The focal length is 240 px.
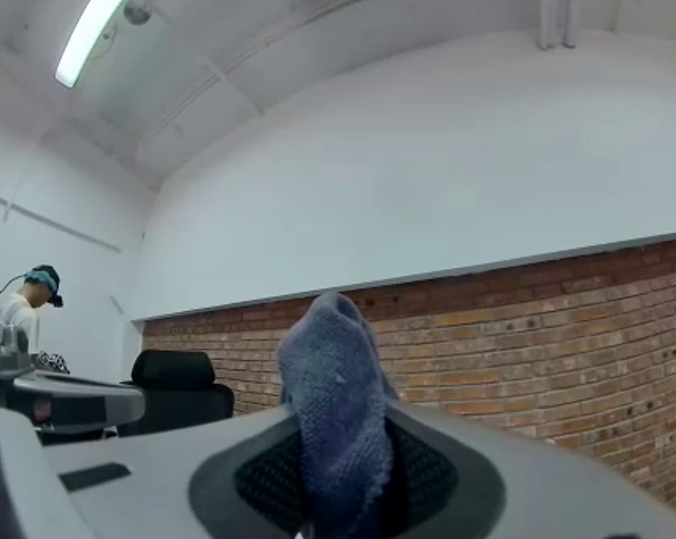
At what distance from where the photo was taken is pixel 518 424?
639 millimetres

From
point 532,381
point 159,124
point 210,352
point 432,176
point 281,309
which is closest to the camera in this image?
point 532,381

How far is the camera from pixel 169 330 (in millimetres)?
1815

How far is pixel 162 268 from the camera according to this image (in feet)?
6.15

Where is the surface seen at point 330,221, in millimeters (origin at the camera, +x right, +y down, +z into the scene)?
(-35, -232, 1139)

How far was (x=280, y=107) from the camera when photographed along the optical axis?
1.80 metres

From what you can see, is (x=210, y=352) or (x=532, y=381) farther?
(x=210, y=352)

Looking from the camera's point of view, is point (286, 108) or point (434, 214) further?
point (286, 108)

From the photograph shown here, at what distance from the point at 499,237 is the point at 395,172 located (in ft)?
1.80

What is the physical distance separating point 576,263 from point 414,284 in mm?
694

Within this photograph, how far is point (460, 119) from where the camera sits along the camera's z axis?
998 millimetres

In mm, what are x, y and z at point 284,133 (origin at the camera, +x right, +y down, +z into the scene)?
(-388, -977, 1600)

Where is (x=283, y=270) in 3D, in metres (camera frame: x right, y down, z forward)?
(-0.272, 0.003, 1.181)

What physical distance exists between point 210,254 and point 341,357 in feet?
5.59

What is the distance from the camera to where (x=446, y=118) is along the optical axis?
3.401 ft

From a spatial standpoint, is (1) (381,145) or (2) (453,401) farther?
(1) (381,145)

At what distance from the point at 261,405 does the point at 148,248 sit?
2135mm

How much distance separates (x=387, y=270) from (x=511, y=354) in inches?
22.95

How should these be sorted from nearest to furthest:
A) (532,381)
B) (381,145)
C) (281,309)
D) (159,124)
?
(532,381) → (381,145) → (281,309) → (159,124)

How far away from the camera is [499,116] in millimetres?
910

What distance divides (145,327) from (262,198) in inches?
76.00

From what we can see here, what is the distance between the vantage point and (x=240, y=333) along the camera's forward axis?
1.39 metres

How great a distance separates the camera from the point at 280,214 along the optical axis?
1323mm
